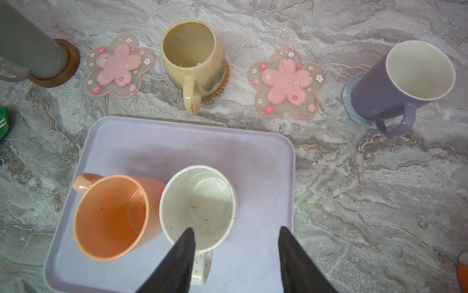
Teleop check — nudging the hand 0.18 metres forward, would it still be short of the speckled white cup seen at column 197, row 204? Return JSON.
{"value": false}
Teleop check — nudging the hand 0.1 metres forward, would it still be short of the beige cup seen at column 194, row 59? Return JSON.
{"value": true}
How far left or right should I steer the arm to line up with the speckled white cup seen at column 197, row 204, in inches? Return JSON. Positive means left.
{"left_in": 2.5}
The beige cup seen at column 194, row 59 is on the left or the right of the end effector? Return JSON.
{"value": "left"}
